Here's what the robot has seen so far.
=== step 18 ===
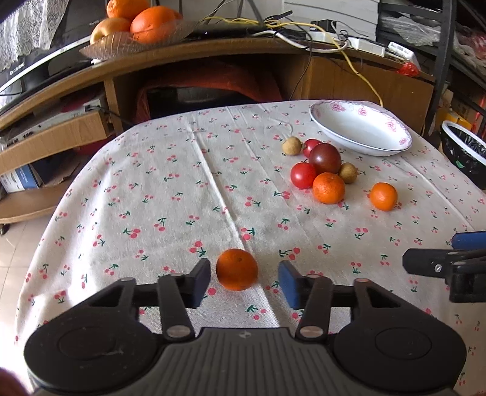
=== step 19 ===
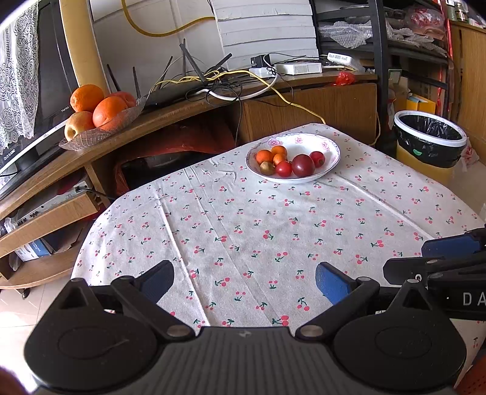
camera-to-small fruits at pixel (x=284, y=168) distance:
39.3 cm
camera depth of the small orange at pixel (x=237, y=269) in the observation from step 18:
14.3 cm
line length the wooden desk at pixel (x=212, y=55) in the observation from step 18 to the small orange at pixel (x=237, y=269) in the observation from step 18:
39.1 cm
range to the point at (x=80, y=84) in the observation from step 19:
45.8 cm
